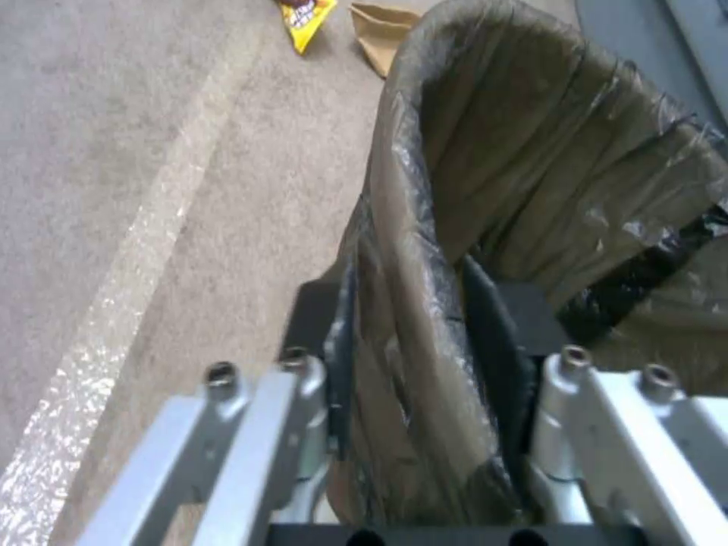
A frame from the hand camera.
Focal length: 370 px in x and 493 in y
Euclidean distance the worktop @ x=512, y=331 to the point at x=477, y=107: Not in frame
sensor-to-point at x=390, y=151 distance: 0.104 meters
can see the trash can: True
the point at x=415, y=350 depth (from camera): 0.094 meters
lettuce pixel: Not in frame
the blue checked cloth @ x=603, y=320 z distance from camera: Not in view
